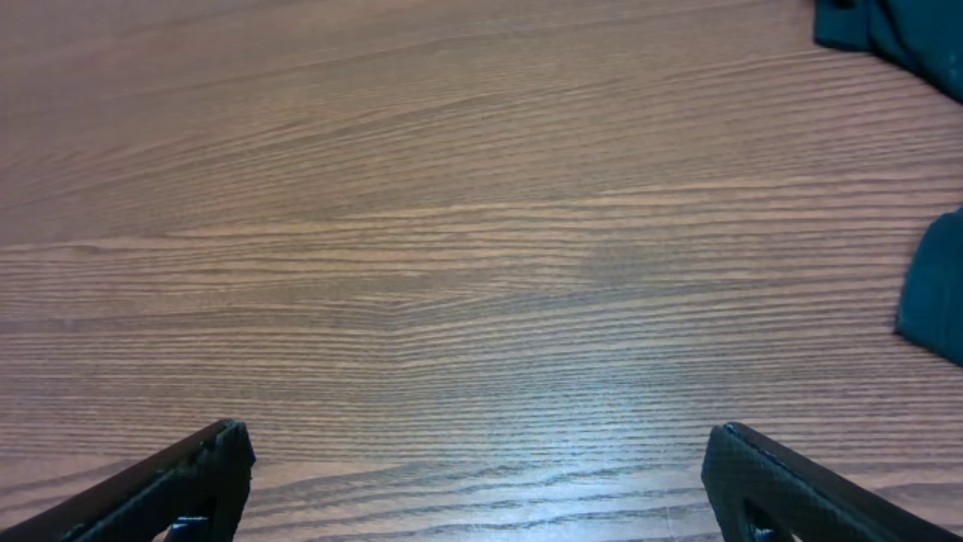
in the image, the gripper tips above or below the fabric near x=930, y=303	Below.
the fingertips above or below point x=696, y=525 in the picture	Above.
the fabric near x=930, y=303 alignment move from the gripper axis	Right 20.7 cm; down 3.5 cm.
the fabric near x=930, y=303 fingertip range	24.4 cm.
